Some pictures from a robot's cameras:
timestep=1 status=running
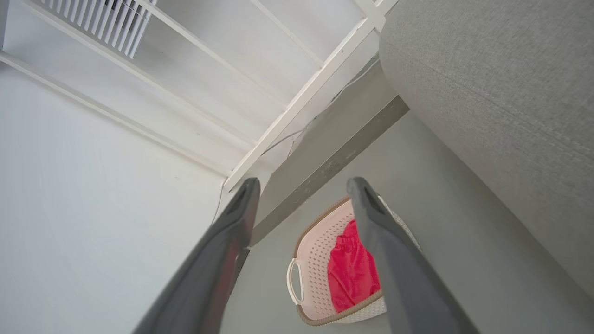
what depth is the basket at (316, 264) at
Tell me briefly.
Around 23.2 inches.

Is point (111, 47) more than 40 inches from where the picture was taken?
no

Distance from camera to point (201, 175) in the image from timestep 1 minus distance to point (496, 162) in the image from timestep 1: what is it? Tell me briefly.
Roughly 30.0 inches.

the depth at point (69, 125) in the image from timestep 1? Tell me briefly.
It's about 28.3 inches away.

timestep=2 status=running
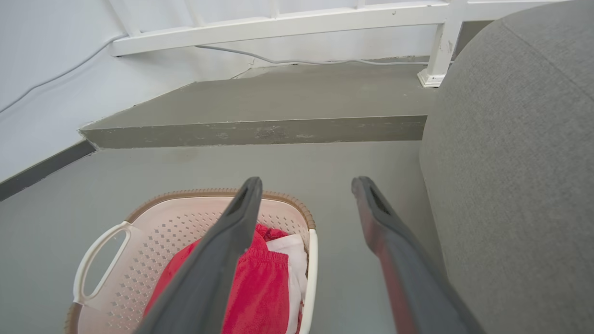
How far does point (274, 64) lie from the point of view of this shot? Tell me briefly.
Close to 32.1 inches.

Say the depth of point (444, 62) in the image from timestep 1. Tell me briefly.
Around 9.9 inches.

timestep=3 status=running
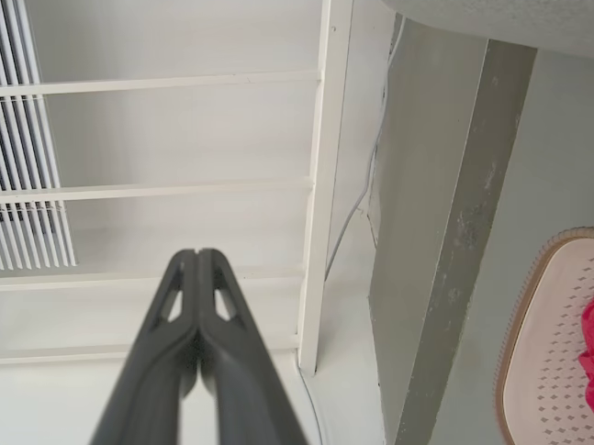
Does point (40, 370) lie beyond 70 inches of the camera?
no

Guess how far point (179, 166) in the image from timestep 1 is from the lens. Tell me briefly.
Maybe 36.4 inches.

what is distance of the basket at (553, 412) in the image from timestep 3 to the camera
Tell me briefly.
Roughly 22.3 inches from the viewpoint.

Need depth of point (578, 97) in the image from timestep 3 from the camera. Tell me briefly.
Close to 23.1 inches.

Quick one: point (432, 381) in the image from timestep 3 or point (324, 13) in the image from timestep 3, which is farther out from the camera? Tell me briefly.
My answer is point (432, 381) in the image from timestep 3.

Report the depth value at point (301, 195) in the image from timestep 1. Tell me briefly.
I'd say 35.2 inches.

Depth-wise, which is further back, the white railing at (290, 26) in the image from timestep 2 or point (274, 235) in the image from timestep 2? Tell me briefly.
The white railing at (290, 26) in the image from timestep 2 is the farther one.

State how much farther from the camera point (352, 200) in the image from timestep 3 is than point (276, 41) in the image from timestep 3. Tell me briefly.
Just about 10.8 inches.

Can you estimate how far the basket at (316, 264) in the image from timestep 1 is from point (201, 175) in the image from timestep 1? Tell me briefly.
Roughly 25.0 inches in a straight line.

